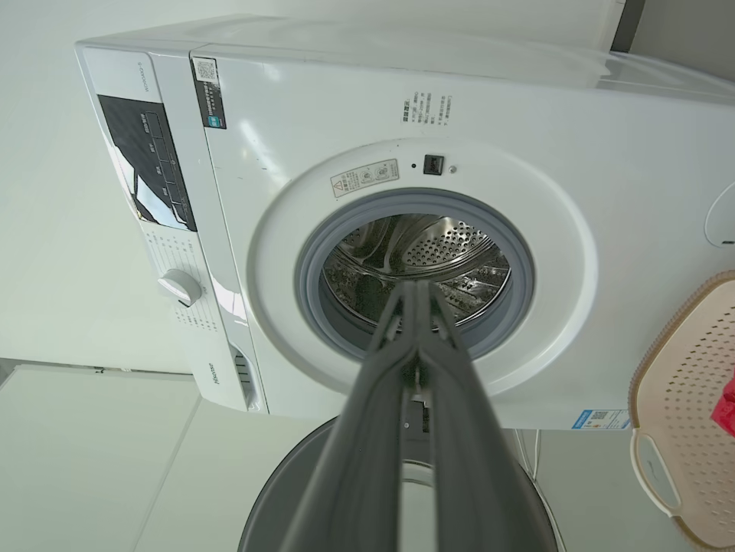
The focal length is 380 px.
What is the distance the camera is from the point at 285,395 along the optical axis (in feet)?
2.221

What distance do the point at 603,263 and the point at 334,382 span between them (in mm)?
464

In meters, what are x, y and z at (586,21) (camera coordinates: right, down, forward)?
(0.481, -0.563, 0.767)

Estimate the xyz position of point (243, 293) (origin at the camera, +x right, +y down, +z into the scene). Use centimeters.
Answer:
(-16.8, 2.3, 53.8)

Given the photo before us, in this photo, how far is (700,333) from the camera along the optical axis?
0.444 m

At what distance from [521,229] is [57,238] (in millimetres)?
1375

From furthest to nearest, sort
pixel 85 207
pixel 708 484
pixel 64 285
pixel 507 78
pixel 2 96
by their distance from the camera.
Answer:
pixel 64 285
pixel 85 207
pixel 2 96
pixel 708 484
pixel 507 78

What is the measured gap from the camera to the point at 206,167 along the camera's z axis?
43.0cm

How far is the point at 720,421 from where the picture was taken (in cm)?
44.4

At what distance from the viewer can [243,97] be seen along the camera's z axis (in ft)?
1.242

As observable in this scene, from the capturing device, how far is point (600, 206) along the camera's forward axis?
41.1 centimetres

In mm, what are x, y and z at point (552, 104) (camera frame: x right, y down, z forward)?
(181, -169, 351)

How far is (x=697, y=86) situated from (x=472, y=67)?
0.958ft

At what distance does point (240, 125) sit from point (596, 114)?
35.9 cm

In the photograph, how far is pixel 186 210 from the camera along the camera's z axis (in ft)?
1.546

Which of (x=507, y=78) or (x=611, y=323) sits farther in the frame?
(x=611, y=323)

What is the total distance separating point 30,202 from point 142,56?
3.520ft

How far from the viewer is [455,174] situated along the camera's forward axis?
423 mm

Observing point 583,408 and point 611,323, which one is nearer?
point 611,323

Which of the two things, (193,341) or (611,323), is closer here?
(611,323)

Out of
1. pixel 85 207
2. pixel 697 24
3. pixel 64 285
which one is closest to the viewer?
pixel 697 24

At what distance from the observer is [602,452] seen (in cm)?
82.3

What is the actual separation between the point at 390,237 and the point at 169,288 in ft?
1.548
